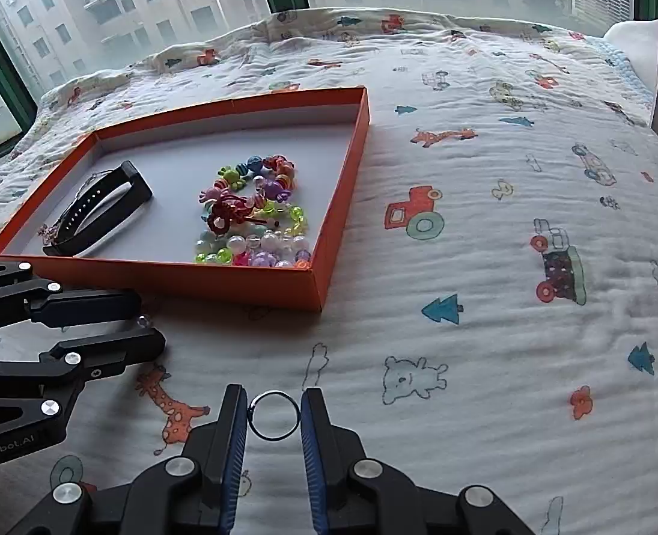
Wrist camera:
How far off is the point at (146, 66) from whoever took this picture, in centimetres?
50.6
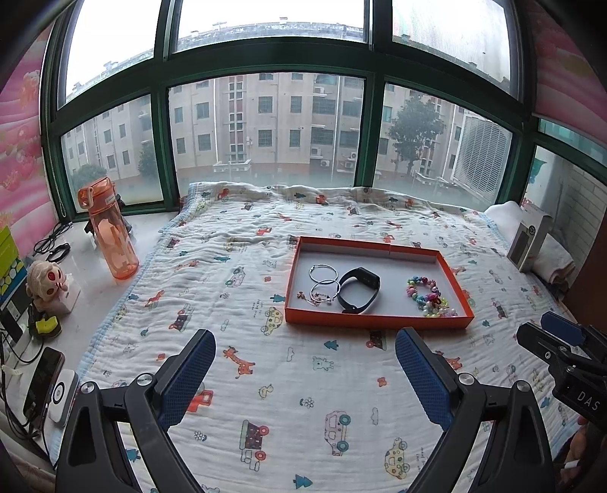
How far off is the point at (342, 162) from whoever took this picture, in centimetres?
63.5
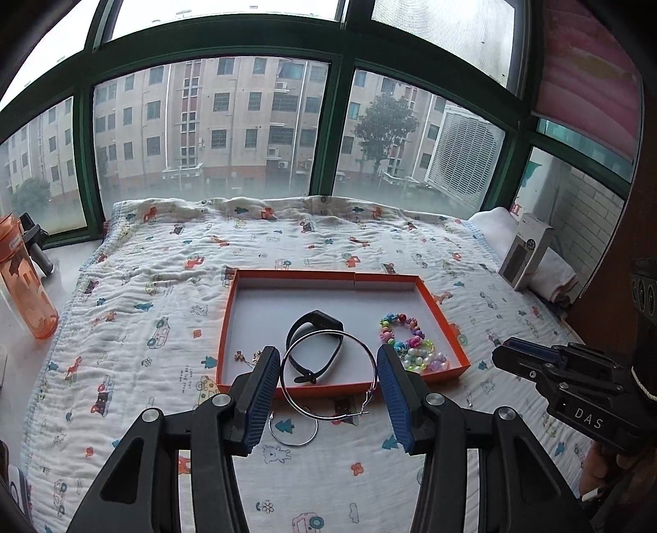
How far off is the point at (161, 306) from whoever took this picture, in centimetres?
31.5
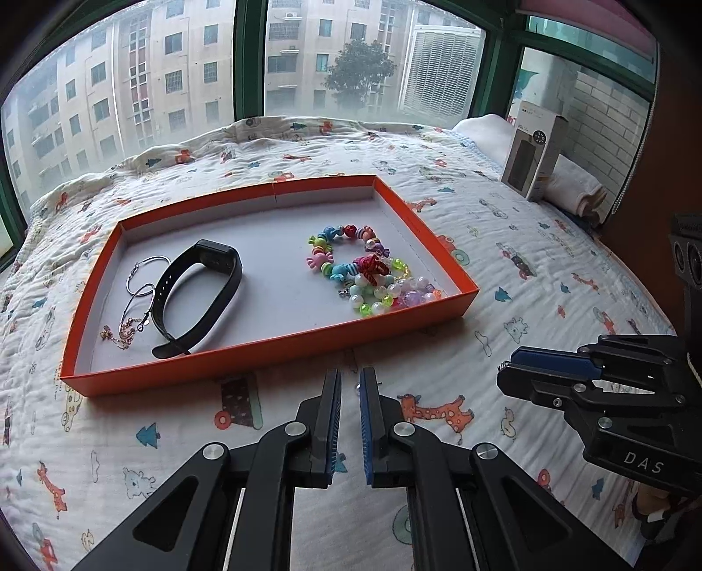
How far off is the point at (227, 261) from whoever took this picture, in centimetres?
18.7
